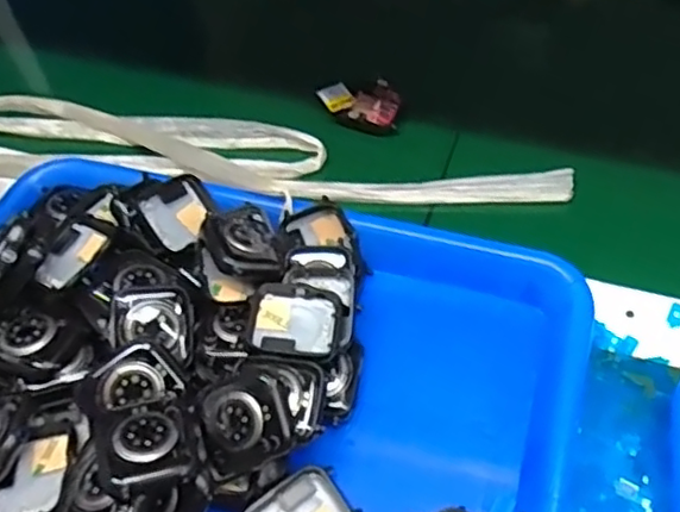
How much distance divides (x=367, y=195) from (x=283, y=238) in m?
0.070

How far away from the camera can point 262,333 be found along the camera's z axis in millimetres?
343

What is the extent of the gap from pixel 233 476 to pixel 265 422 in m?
0.034

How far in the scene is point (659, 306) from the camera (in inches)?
14.51

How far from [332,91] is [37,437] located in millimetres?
271

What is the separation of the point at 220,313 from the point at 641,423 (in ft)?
0.692

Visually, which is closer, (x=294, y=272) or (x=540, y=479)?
(x=540, y=479)

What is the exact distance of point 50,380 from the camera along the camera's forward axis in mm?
350

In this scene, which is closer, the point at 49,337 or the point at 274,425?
the point at 274,425

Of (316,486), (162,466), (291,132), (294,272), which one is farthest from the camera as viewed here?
(291,132)

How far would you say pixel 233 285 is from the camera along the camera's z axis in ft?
1.214

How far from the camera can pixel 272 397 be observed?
30.5 centimetres

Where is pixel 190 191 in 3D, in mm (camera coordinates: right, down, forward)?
(-81, -36, 399)

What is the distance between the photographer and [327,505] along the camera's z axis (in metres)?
0.325

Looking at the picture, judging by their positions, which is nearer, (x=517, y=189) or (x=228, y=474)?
(x=228, y=474)

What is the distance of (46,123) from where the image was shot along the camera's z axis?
19.56 inches

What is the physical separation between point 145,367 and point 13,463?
6.5 centimetres

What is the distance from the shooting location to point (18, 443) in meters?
0.327

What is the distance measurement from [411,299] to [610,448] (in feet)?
0.410

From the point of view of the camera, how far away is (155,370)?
336 millimetres

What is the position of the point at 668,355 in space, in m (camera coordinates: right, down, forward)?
(0.169, 0.051, 0.351)

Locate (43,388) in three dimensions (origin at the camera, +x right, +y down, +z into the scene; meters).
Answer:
(-0.135, 0.060, 0.345)

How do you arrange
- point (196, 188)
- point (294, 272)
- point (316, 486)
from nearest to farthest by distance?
point (316, 486), point (294, 272), point (196, 188)
